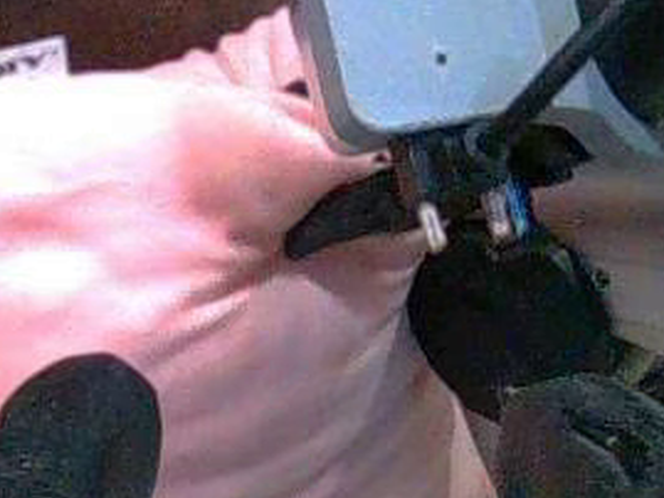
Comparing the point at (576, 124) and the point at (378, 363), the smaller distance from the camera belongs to the point at (576, 124).
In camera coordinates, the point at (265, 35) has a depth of 32.9 cm.
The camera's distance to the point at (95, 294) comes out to 30.3 cm.
